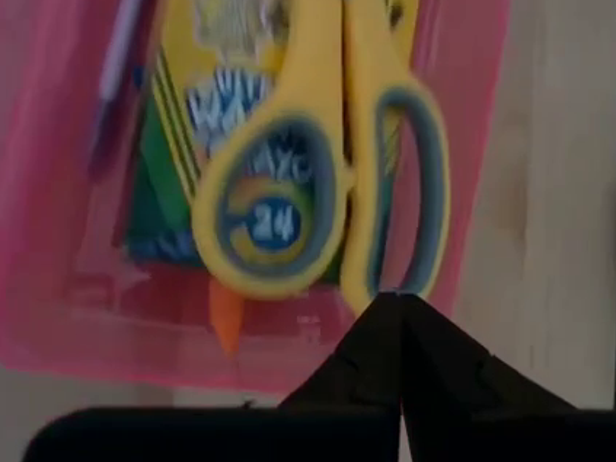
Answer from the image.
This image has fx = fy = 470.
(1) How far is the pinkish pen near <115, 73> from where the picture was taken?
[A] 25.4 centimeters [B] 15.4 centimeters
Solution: [B]
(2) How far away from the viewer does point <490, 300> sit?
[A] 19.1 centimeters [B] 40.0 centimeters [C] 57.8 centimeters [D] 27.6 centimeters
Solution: [A]
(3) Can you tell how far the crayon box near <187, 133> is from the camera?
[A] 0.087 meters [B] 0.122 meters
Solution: [B]
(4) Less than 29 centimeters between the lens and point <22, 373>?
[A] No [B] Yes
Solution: [B]
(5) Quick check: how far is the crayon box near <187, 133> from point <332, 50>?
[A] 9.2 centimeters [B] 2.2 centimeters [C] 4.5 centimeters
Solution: [C]
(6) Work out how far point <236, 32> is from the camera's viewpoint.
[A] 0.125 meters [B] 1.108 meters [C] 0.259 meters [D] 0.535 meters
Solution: [A]
